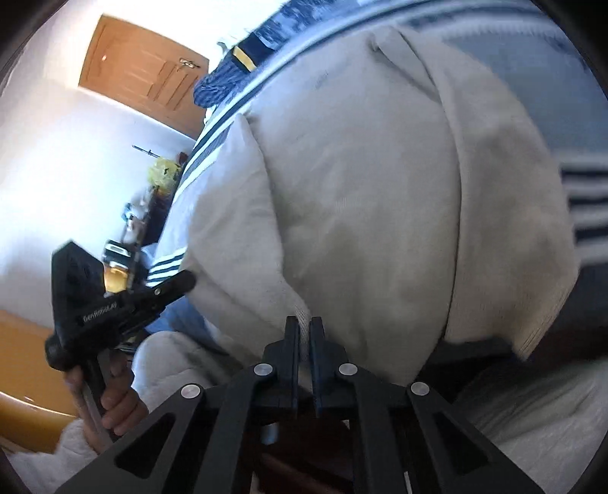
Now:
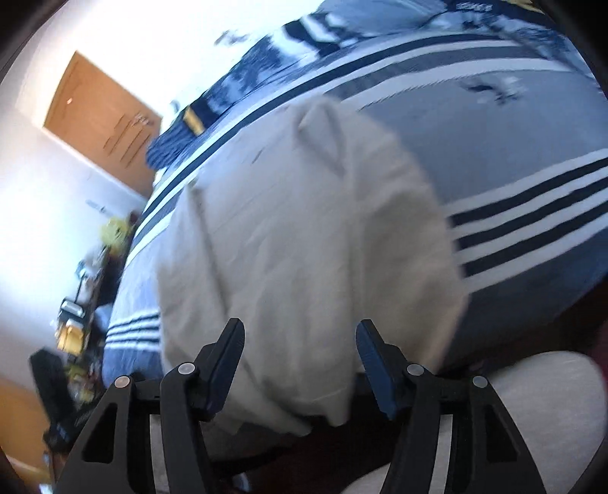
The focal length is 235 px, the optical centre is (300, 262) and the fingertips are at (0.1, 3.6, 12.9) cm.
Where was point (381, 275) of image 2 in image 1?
[485, 219]
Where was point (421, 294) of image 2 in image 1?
[531, 251]
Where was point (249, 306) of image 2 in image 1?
[314, 237]
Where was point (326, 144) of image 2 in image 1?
[409, 67]
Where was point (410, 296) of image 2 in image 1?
[518, 250]
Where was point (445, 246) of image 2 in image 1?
[558, 199]
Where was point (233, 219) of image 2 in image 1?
[296, 143]
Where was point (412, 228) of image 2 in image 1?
[521, 170]
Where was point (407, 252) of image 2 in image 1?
[516, 198]
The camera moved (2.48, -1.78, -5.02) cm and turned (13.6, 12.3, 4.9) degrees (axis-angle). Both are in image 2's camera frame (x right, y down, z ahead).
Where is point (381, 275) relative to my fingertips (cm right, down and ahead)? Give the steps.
Match in image 1: (485, 219)
Lens distortion: too large to triangulate
Estimated depth ≈ 18.9 cm
Right of the camera ≈ 6.8 cm
Down from the camera ≈ 1.1 cm
From the fingertips = (right, down, depth) - fingertips = (6.8, 1.1, 18.9) - (0.1, 3.6, 12.9) = (6.7, -2.5, 6.0) cm
Between the fingers? no
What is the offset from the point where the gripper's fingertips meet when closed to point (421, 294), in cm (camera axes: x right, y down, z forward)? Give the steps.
Match in image 1: (531, 251)
Lens distortion: too large to triangulate
Estimated depth ≈ 16.5 cm
Right of the camera ≈ 9.5 cm
Down from the camera ≈ 2.5 cm
From the fingertips = (right, down, depth) - fingertips = (9.5, 2.5, 16.5) - (0.1, 3.6, 12.9) = (9.4, -1.1, 3.6) cm
Between the fingers? no
